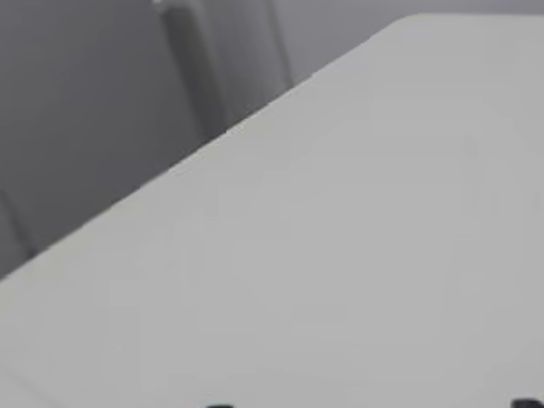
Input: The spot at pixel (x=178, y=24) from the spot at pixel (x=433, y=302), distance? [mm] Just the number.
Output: 1051
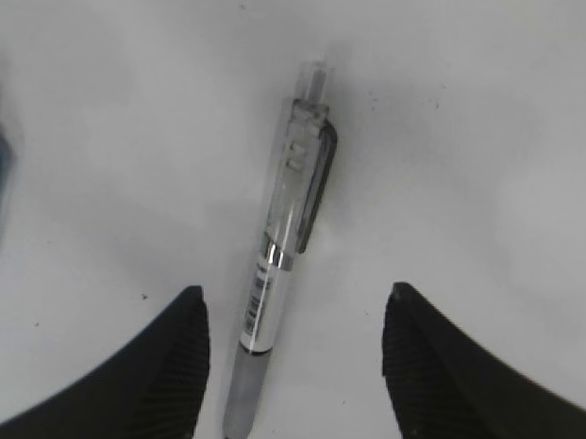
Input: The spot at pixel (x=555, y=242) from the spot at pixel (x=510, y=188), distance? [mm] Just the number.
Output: 28
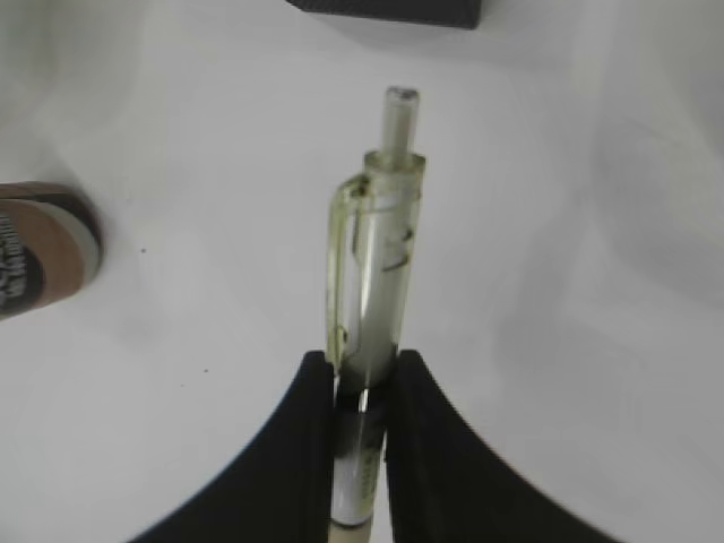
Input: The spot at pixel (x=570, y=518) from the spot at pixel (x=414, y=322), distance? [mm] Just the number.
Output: 172
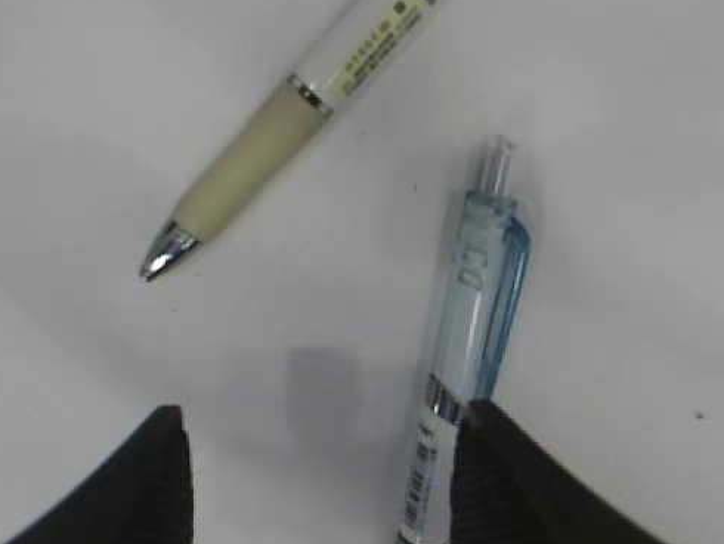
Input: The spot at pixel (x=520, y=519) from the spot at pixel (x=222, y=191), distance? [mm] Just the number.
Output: 92
